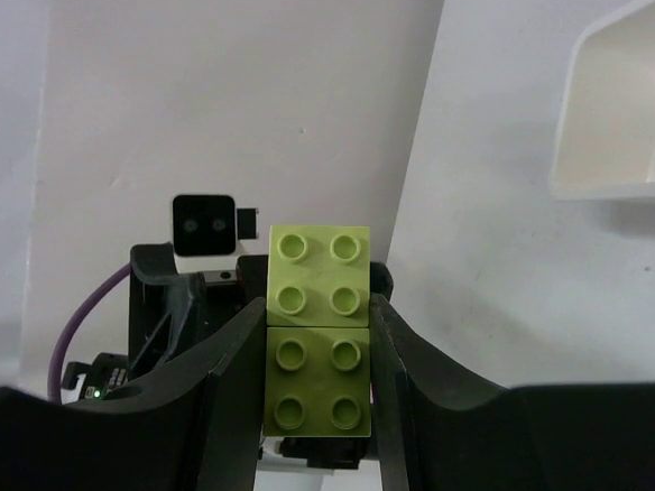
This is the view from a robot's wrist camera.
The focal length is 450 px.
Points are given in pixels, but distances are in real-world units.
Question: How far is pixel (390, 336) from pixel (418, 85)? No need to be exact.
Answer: 70 cm.

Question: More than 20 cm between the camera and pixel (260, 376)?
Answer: No.

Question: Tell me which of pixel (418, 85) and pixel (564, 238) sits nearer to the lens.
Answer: Pixel (564, 238).

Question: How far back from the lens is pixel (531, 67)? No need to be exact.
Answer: 39 cm.

